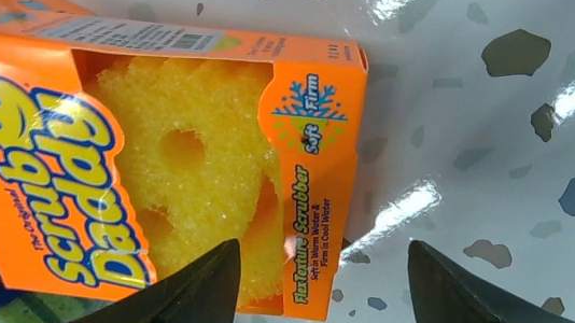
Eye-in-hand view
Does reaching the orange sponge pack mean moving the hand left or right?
Left, I think.

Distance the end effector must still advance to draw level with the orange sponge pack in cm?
About 1.8 cm along the axis.

